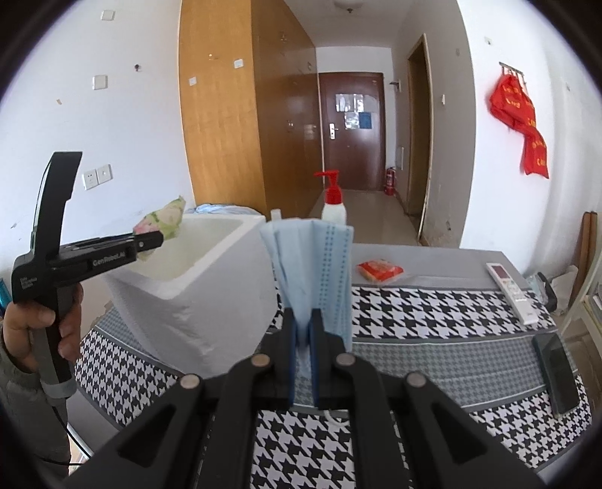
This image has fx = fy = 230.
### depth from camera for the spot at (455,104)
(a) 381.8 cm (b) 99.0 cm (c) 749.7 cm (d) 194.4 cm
(b) 99.0 cm

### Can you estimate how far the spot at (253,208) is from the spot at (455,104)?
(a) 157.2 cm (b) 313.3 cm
(a) 157.2 cm

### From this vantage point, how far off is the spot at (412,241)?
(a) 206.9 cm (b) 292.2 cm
(a) 206.9 cm

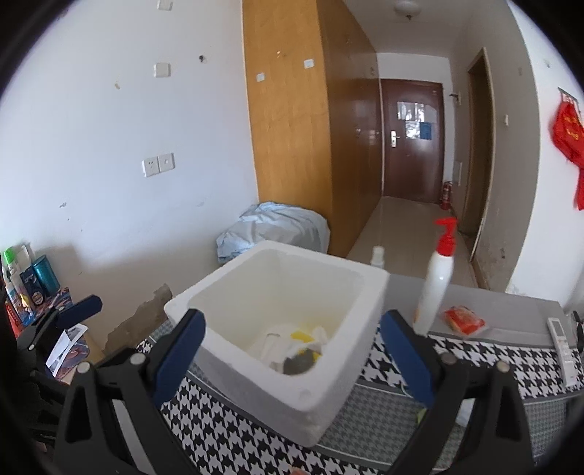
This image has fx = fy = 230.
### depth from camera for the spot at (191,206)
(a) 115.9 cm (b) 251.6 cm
(a) 115.9 cm

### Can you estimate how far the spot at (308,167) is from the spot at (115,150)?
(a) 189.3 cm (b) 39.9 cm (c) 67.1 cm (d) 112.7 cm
(d) 112.7 cm

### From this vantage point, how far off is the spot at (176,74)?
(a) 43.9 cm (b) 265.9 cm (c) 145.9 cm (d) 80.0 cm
(d) 80.0 cm

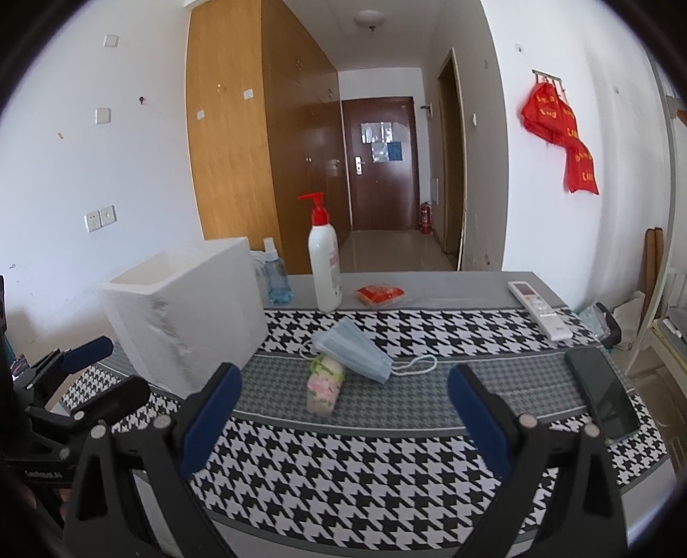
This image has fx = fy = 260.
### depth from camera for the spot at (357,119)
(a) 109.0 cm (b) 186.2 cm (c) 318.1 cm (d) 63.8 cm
(c) 318.1 cm

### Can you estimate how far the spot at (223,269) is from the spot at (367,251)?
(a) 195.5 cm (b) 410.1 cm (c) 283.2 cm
(c) 283.2 cm

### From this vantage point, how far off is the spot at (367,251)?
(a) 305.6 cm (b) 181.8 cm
(a) 305.6 cm

